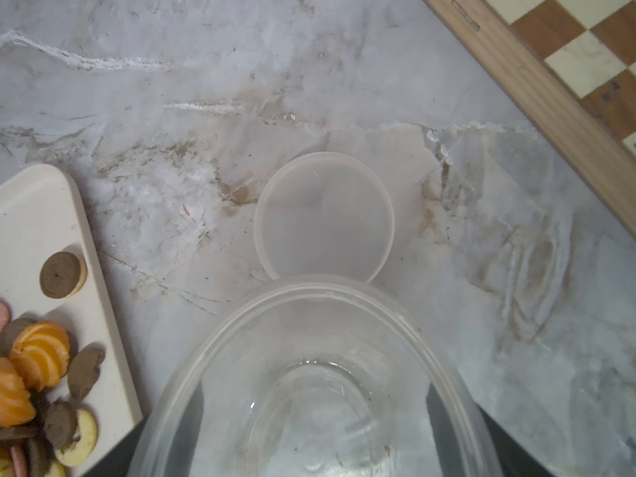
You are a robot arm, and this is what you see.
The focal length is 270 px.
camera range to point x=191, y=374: 0.169 m.
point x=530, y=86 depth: 0.147 m.
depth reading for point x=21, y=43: 0.248 m.
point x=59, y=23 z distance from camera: 0.243 m.
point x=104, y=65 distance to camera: 0.225 m.
